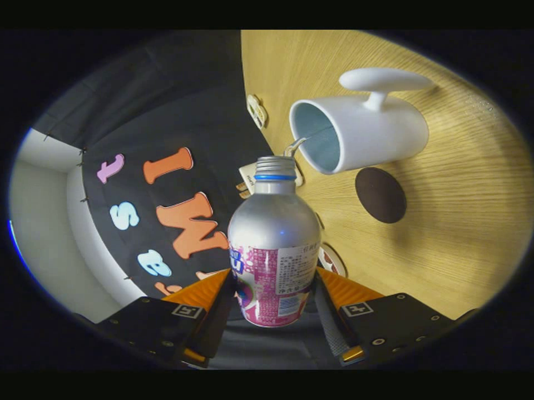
Input: On which side should I place a label so it sits over the white cup, left or right?
Options: right | left
Output: right
Input: In a frame centered on the white cup with image x pointing right, is the x coordinate of the bottle seen at 273,226 negative or positive?
Options: positive | negative
Output: negative
Input: If this photo were printed as a transparency, would the dark round coaster seen at 380,192 appear on the right or left when viewed face-up?
Options: left | right
Output: right
